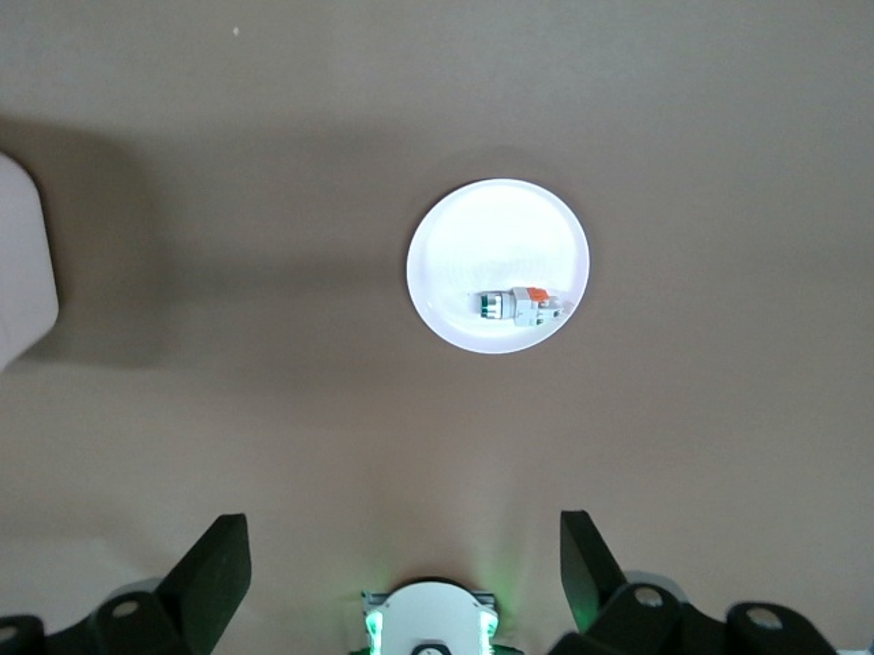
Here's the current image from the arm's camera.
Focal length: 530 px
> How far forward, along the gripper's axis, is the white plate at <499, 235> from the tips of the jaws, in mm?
387 millimetres
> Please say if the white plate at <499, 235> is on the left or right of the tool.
right
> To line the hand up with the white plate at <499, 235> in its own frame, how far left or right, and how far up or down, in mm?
74 millimetres to the right, 111 millimetres up
